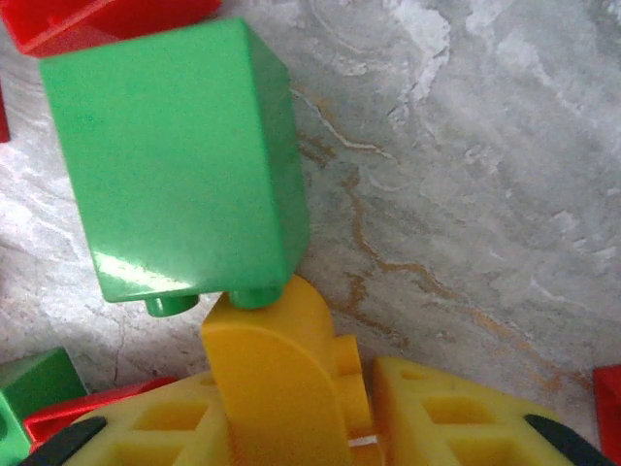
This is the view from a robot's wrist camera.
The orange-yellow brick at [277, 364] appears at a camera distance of 6.3 centimetres.
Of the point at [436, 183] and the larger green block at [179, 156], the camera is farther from the point at [436, 183].
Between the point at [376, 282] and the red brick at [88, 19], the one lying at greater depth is the point at [376, 282].
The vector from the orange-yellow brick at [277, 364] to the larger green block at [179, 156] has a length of 3.6 centimetres.
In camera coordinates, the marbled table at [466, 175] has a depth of 8.1 centimetres.
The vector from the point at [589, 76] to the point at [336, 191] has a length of 5.5 centimetres.
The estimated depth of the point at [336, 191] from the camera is 8.5 centimetres.
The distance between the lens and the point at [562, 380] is 8.9 centimetres.
